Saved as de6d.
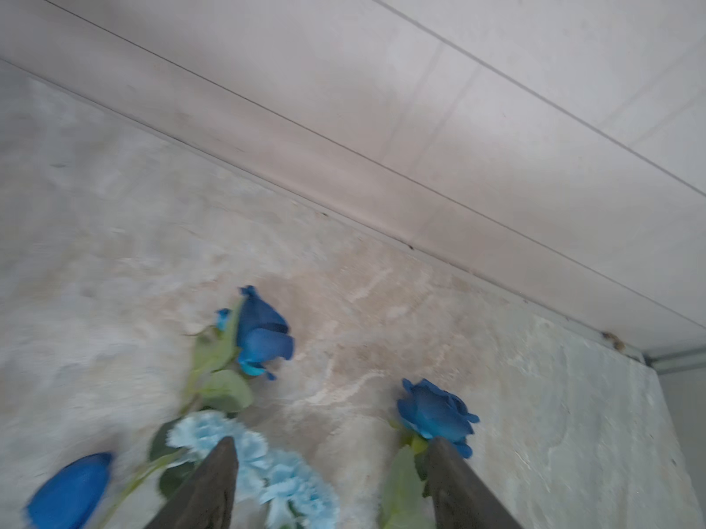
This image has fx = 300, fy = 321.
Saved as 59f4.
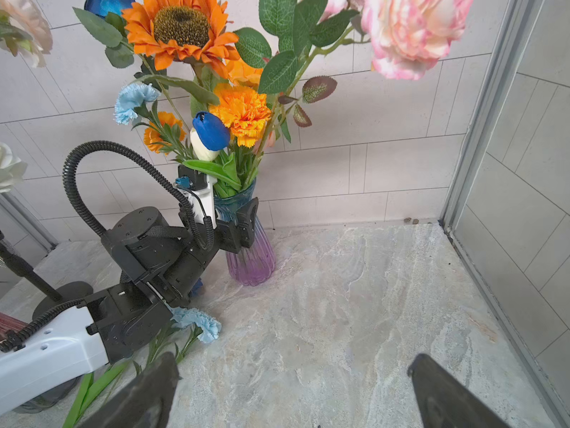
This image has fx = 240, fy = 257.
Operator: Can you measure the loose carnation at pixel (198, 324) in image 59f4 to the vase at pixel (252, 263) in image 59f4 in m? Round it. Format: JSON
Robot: {"value_m": 0.14}
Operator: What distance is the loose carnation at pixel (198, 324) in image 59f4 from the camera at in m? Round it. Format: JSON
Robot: {"value_m": 0.43}
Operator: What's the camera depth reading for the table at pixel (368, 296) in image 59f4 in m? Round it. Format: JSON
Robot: {"value_m": 0.46}
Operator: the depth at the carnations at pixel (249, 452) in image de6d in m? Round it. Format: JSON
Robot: {"value_m": 0.20}
